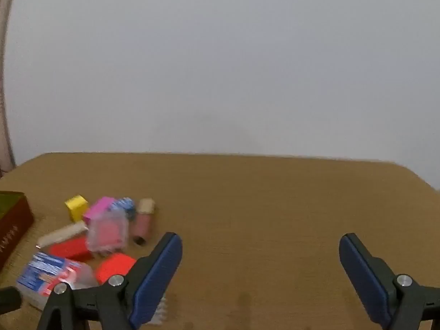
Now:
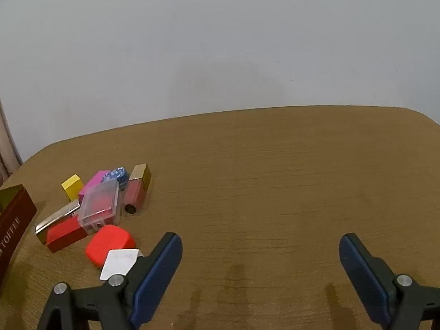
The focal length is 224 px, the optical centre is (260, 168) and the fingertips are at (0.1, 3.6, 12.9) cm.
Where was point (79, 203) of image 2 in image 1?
[86, 226]
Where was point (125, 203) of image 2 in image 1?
[134, 234]
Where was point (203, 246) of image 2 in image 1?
[203, 269]
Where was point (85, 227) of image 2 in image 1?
[93, 252]
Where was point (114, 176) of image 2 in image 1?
[122, 206]
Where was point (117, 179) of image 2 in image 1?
[126, 210]
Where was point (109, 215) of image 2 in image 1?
[118, 245]
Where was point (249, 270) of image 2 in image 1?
[246, 294]
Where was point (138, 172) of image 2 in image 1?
[146, 206]
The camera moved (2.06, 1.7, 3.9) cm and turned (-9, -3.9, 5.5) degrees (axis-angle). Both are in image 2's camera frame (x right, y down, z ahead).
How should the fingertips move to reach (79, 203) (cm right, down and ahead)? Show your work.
In image 1: (86, 226)
Lens distortion: too large to triangulate
Depth by eye ≈ 22.1 cm
Right of the camera ≈ -24.0 cm
Down from the camera ≈ 4.5 cm
From the fingertips = (right, down, depth) − fingertips = (-24.0, 4.5, 22.1) − (0.1, 3.6, 12.9) = (-24.1, 0.9, 9.2) cm
Would the fingertips close on that exact spot? no
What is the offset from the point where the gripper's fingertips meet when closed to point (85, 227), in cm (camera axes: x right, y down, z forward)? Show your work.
In image 1: (93, 252)
Lens distortion: too large to triangulate
Depth by eye ≈ 18.9 cm
Right of the camera ≈ -19.9 cm
Down from the camera ≈ 6.7 cm
From the fingertips = (right, down, depth) − fingertips = (-19.9, 6.7, 18.9) − (0.1, 3.6, 12.9) = (-20.0, 3.1, 6.0) cm
Would the fingertips close on that exact spot? no
